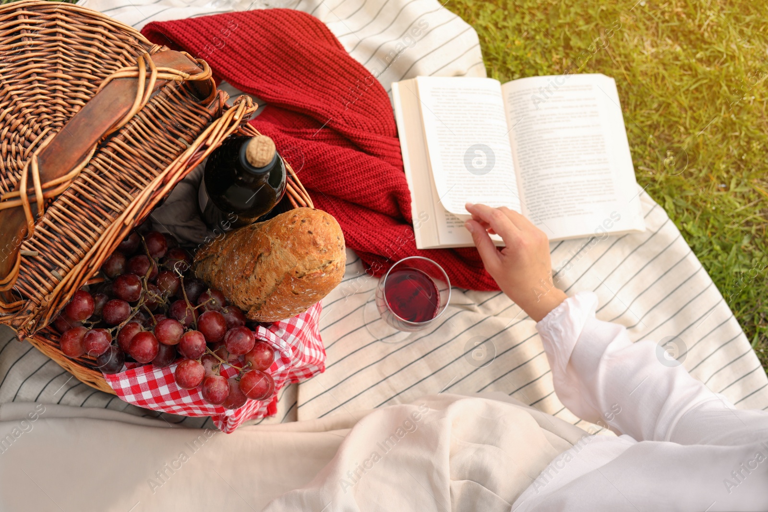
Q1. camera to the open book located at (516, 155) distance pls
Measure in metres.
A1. That's 0.89 metres.

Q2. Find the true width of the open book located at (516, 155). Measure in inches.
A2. Close to 9 inches.

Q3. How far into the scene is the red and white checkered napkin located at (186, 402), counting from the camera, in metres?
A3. That's 0.62 metres.

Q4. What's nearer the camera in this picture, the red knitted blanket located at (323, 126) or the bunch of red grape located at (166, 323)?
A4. The bunch of red grape is the nearer one.

